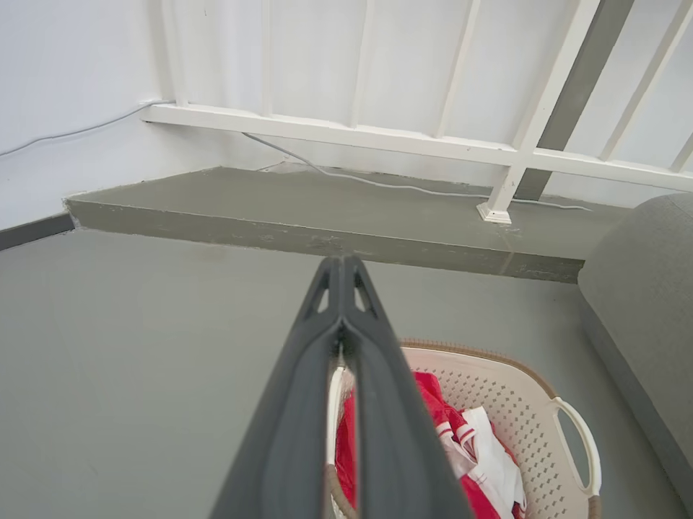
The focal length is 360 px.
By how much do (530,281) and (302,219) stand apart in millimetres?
557

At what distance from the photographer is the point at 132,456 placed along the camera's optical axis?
1.483ft

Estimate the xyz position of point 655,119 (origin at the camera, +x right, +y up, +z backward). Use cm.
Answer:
(71.8, 32.7, -81.8)

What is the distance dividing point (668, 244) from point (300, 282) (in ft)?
2.013

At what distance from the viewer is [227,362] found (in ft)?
1.906

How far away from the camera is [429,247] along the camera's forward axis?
0.805 m

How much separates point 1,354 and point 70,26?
1.896 ft

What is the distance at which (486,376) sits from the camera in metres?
0.510

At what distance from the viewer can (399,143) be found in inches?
30.69

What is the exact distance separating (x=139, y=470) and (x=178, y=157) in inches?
27.15

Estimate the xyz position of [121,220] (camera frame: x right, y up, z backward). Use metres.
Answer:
(-0.509, 0.089, -0.764)

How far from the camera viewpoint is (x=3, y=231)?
678 mm

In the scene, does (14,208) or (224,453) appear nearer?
(224,453)

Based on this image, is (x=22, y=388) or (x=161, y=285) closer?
(x=22, y=388)

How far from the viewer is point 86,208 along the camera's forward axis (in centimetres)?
74.5

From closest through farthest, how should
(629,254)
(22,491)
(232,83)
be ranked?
(22,491), (629,254), (232,83)

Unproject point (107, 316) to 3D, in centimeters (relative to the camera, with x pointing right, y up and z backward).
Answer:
(-43.2, -10.3, -61.1)

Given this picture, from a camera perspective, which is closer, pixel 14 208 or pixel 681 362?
pixel 681 362

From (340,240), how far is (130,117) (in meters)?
0.531

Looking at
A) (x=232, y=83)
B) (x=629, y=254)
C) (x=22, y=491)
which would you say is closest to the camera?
(x=22, y=491)

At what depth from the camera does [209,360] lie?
1.897 feet

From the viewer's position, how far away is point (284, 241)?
795 mm

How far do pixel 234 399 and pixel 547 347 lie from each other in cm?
58.4
